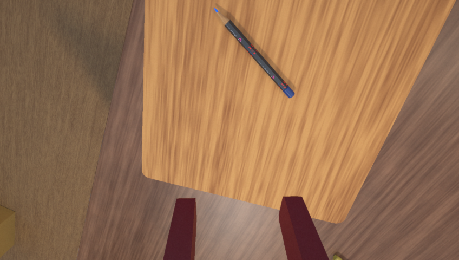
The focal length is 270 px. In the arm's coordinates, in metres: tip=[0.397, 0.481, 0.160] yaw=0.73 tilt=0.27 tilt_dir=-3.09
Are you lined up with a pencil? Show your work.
Pencil: pixel (256, 55)
Going straight down, the gripper lands at: (264, 67)
Error right in the image: about -0.011 m
Error up in the image: about 0.015 m
Image right, in the arm's axes = (cos(yaw), sin(yaw)) = (cos(0.73), sin(0.73)) = (0.745, 0.667)
Image up, in the arm's axes = (-sin(yaw), cos(yaw)) = (-0.667, 0.745)
Move = error right * image right + error up * image up = -0.011 * (0.745, 0.667) + 0.015 * (-0.667, 0.745) = (-0.018, 0.004) m
New position = tip + move = (0.397, 0.481) + (-0.018, 0.004) = (0.379, 0.485) m
Length of the move = sqrt((-0.018)^2 + 0.004^2) = 0.018 m
Lined up (within 0.02 m)? 0.018 < 0.02, so yes
